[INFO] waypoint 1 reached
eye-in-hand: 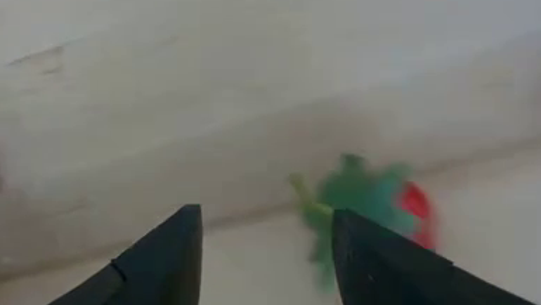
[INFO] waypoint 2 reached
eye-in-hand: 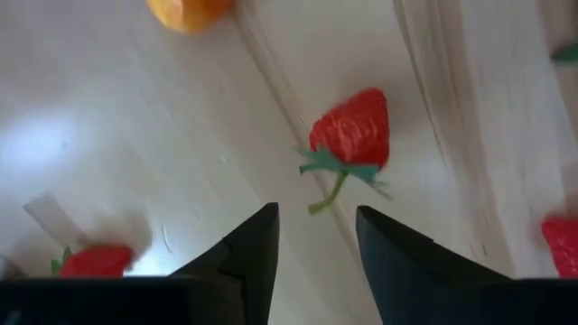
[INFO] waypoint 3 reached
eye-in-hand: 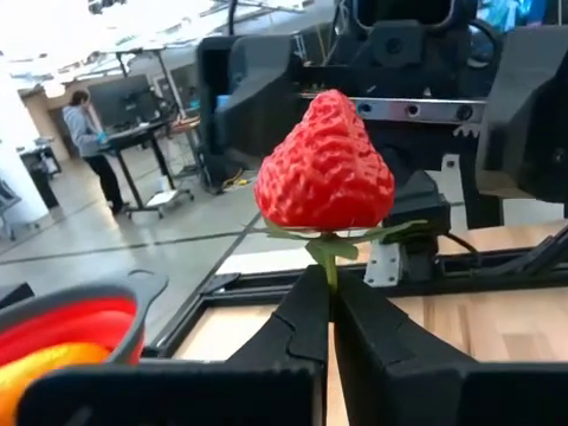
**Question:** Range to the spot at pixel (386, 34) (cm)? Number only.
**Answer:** 17.0

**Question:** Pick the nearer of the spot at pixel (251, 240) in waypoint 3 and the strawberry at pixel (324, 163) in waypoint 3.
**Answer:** strawberry at pixel (324, 163) in waypoint 3

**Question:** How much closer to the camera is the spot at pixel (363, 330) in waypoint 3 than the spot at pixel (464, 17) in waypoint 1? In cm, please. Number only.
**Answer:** 8.3

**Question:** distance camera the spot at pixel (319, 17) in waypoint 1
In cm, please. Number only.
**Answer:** 15.2

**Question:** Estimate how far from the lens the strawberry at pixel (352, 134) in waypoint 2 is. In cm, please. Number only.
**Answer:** 10.3

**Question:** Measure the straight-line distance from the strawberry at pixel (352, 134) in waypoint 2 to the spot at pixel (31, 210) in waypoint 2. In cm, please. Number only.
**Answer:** 18.7

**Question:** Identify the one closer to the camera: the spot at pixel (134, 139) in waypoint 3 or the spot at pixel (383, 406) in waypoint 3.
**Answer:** spot at pixel (383, 406) in waypoint 3

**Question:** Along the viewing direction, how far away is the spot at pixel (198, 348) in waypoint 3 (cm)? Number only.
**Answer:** 57.2

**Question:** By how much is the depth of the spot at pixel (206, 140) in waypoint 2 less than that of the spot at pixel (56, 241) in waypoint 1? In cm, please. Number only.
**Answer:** 2.3

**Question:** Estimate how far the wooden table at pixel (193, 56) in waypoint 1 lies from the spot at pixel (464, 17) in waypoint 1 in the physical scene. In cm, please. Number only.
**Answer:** 8.9

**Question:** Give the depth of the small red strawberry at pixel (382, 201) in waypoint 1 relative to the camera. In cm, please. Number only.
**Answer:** 15.5

